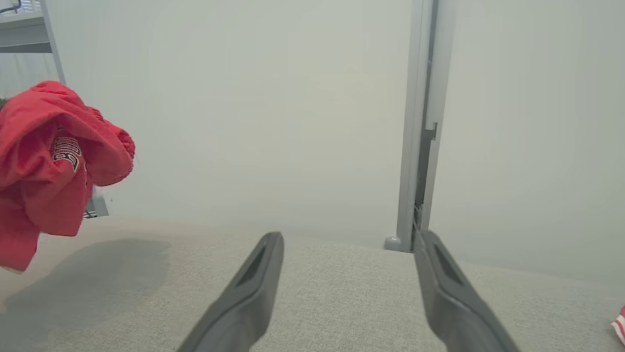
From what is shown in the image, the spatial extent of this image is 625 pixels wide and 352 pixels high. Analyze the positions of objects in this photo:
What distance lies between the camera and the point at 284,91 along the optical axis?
2.450ft

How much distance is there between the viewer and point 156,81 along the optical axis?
878mm

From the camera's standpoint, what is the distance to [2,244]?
0.926ft

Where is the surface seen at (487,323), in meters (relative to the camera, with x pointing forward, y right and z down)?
(0.064, 0.038, 0.032)

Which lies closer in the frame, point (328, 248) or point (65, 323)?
point (65, 323)

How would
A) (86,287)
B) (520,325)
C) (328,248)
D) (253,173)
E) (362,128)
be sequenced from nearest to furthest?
(520,325) → (86,287) → (328,248) → (362,128) → (253,173)

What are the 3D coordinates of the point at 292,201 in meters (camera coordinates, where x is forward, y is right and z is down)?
(0.820, -0.050, 0.063)

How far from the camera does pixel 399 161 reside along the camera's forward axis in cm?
68.7

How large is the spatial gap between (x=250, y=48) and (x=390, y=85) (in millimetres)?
316

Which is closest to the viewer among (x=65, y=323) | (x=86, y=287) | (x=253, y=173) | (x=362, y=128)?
(x=65, y=323)

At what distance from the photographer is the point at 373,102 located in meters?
0.676

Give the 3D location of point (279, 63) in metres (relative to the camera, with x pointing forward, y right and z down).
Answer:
(0.733, -0.068, -0.237)

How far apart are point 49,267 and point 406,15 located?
666mm

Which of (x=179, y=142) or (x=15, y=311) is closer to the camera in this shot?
(x=15, y=311)

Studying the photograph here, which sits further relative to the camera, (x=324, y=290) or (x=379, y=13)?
(x=379, y=13)

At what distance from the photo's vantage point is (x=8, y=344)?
11.20 inches

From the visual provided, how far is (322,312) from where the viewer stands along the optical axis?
0.301 meters

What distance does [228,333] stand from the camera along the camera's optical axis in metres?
0.068

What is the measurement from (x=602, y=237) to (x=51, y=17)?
4.624 feet

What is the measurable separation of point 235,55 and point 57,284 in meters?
0.565

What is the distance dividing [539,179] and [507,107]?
0.497 ft

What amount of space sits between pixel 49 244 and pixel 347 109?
0.549 meters

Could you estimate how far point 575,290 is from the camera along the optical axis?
33.0cm
